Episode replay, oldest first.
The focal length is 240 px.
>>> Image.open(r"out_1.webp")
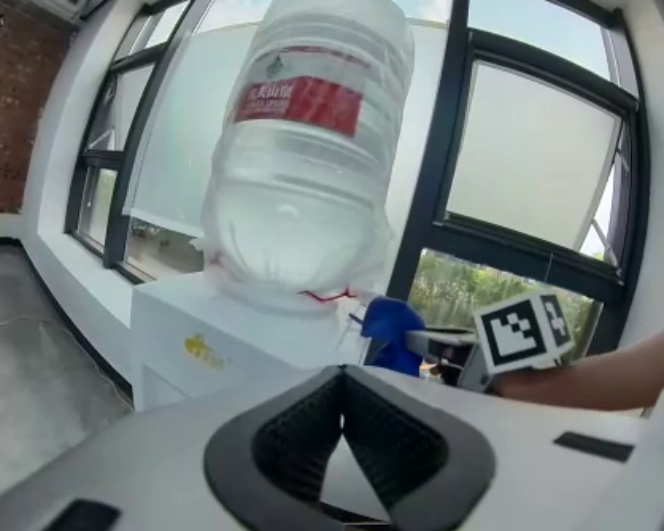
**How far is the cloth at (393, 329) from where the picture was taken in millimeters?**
318 mm

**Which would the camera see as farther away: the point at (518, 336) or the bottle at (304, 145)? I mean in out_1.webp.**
the bottle at (304, 145)

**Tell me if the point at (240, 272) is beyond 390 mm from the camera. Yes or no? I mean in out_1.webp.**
no

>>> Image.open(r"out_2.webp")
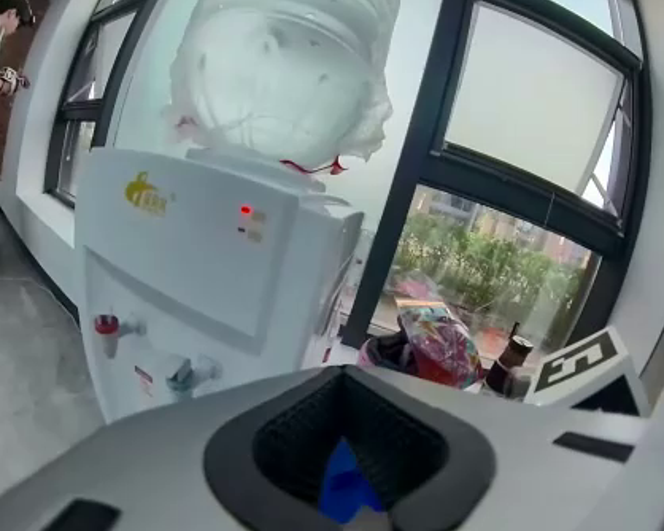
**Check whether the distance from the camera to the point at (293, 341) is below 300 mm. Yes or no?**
yes

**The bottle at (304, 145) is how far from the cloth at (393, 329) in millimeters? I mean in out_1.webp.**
257 mm

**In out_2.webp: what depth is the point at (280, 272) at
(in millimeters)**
150 mm

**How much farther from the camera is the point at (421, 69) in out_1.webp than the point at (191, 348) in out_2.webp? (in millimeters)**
527 mm

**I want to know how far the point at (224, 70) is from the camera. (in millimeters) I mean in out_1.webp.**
1038 mm

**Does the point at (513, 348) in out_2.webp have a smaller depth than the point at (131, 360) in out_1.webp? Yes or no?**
no

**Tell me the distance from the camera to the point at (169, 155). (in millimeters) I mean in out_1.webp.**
1166 mm

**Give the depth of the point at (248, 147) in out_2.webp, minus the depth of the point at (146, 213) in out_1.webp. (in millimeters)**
-1007 mm

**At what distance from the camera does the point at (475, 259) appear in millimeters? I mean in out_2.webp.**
833 mm

